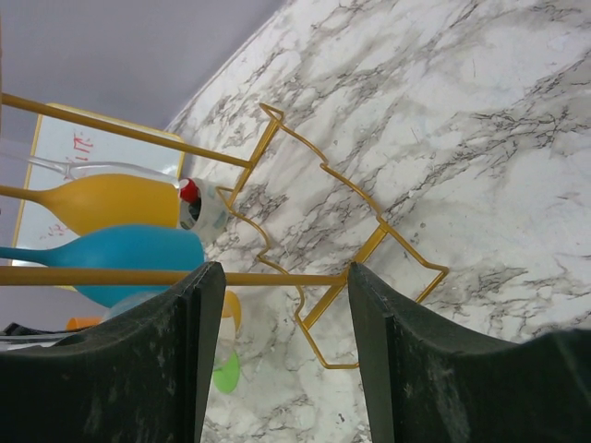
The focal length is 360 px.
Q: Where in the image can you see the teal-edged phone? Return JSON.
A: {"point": null}
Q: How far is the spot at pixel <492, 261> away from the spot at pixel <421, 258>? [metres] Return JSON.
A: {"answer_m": 0.062}
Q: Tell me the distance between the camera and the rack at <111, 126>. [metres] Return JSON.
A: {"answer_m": 0.379}
